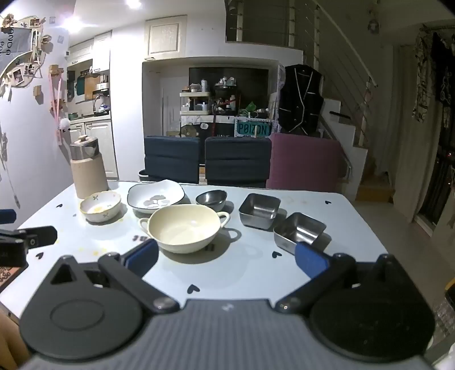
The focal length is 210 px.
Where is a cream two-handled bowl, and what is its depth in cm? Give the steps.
Position in the image: (183, 228)
Edges: (146, 231), (223, 226)
Span in pixels = √((223 - 146)² + (231 - 226)²) = 77 px
Real span ≈ 18.1 cm
Depth = focal length · real span / span in pixels = 210 · 18.1 / 77 = 49.4 cm
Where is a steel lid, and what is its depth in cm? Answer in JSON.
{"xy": [85, 150], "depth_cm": 60.3}
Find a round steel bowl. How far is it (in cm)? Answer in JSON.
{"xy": [212, 198], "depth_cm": 65.6}
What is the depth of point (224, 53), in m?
1.709
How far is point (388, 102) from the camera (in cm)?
196.8
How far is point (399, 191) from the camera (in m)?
2.152
